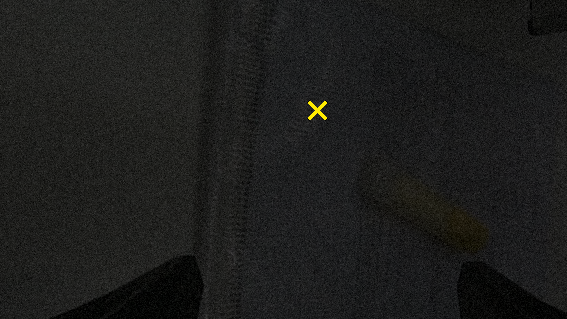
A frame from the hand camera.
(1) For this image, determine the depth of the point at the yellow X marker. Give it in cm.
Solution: 28.2 cm
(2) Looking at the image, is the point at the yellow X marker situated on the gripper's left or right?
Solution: left
